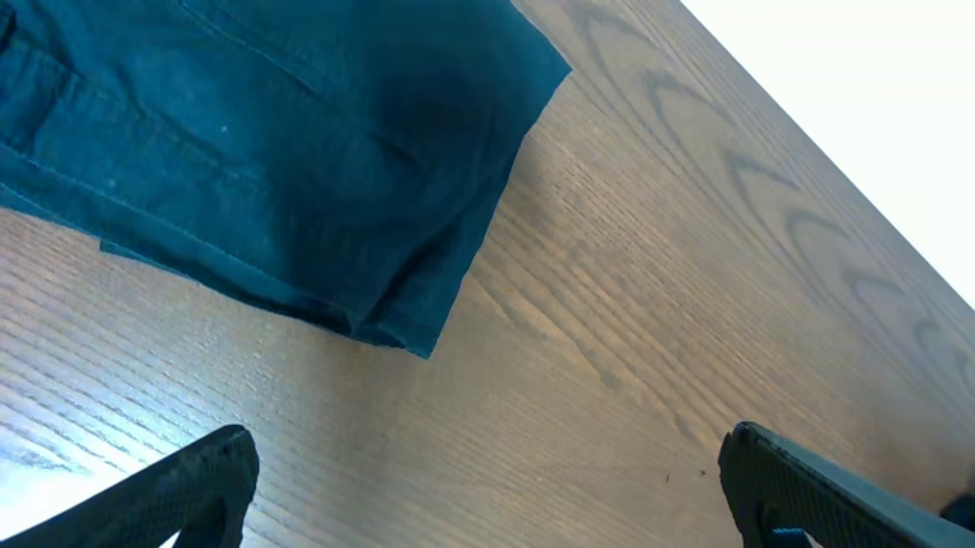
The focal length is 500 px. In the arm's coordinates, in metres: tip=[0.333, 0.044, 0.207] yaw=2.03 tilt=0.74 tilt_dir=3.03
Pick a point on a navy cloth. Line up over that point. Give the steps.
Navy cloth: at (271, 139)
Going straight down, the gripper lands at: (323, 381)
Offset right in the image ≈ -0.038 m
Offset up in the image ≈ 0.125 m
Image right, in the arm's axes = (cos(yaw), sin(yaw)) = (cos(2.03), sin(2.03)) = (-0.443, 0.896)
Image up, in the arm's axes = (-sin(yaw), cos(yaw)) = (-0.896, -0.443)
Move = offset right × image right + offset up × image up = -0.038 × (-0.443, 0.896) + 0.125 × (-0.896, -0.443) = (-0.095, -0.089) m
New position = tip + move = (0.333, 0.044) + (-0.095, -0.089) = (0.238, -0.045) m
Length of the move = √((-0.095)² + (-0.089)²) = 0.130 m
Already lined up (within 0.02 m)? 0.130 ≥ 0.02, so no
